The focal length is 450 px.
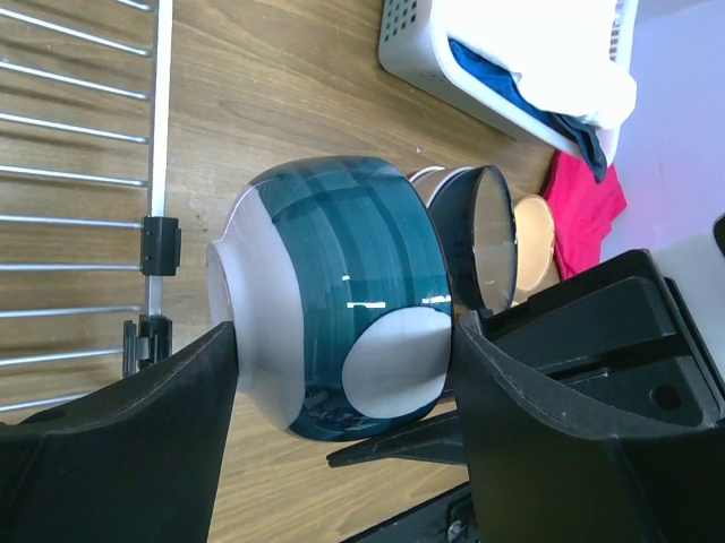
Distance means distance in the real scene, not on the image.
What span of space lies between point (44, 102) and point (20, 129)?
2.0 cm

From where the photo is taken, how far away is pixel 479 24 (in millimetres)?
329

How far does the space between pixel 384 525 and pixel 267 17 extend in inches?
20.07

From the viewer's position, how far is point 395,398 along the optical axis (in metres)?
0.139

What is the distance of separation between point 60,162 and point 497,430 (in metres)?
0.282

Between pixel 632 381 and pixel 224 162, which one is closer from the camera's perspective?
pixel 632 381

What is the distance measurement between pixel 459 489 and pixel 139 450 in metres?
0.584

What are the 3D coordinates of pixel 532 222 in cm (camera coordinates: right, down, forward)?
(20.4, -6.7, 54.0)

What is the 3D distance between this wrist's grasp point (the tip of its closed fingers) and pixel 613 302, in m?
0.091

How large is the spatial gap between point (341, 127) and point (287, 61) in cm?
7.0

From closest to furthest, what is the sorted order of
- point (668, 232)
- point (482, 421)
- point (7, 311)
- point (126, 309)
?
point (482, 421), point (7, 311), point (126, 309), point (668, 232)

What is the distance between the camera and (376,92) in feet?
1.345

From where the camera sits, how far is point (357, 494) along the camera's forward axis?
0.459m

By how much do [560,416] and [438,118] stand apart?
445 mm

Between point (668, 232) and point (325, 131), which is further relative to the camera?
point (668, 232)

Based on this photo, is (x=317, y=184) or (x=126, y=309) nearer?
(x=317, y=184)

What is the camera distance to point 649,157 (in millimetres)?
764

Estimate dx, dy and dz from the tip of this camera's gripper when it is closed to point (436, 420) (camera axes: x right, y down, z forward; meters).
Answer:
(0.031, 0.032, 0.006)

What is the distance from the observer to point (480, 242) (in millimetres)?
313

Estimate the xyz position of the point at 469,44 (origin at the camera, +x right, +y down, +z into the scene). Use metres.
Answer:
(0.079, -0.176, 0.334)

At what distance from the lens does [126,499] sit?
2.99 inches

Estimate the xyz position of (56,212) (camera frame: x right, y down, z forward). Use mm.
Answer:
(-183, -38, 259)

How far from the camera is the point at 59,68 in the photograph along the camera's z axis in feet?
0.827

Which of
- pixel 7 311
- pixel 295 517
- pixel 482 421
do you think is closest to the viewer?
pixel 482 421

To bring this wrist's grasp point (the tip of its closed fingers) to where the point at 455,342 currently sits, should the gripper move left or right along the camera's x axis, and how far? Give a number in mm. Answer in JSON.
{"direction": "right", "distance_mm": 34}

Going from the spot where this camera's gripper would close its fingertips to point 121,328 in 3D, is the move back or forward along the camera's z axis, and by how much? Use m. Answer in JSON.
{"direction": "forward", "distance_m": 0.141}

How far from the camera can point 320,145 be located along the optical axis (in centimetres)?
37.6
